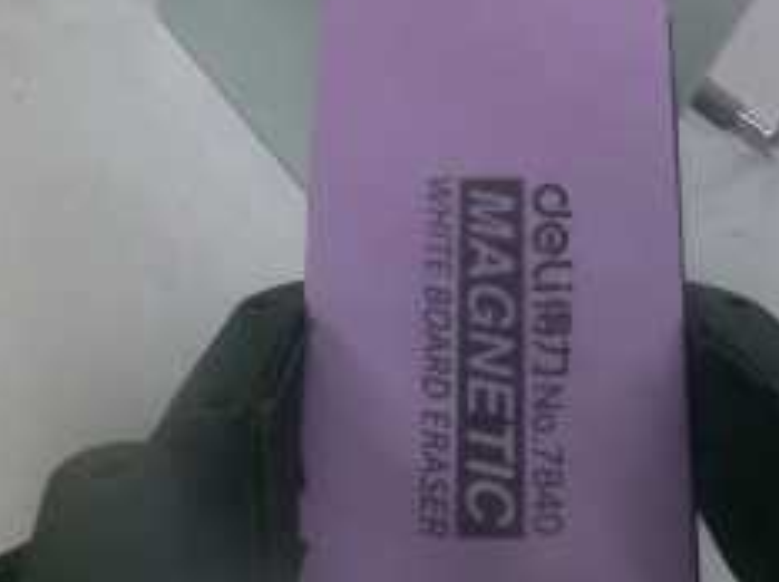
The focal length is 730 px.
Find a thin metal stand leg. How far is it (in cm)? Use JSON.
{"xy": [717, 105], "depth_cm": 25.6}
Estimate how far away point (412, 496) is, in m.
0.079
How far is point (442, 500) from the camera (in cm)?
7.8
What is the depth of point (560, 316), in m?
0.080
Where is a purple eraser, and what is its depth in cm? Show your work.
Location: (499, 516)
Opposite edges: (315, 327), (680, 327)
Apparent size = 680 - 315 = 365 px
Actual size ≈ 4.1 cm
Depth = focal length · actual size / apparent size = 730 · 4.1 / 365 = 8.2 cm
